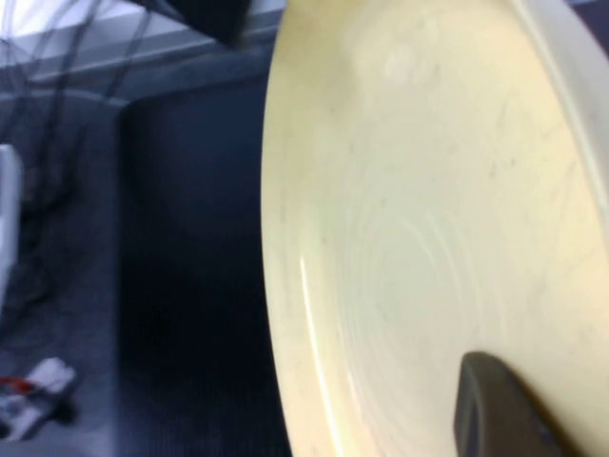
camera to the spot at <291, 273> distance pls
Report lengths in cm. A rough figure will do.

24 centimeters

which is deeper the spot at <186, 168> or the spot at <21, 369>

the spot at <186, 168>

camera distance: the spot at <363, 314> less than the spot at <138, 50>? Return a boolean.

true

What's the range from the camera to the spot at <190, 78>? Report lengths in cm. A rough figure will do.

67 centimeters

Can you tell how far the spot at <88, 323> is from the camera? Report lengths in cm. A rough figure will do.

52 centimeters

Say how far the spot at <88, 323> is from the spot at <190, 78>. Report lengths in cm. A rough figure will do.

31 centimeters

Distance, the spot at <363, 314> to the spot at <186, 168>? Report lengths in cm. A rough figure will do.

44 centimeters

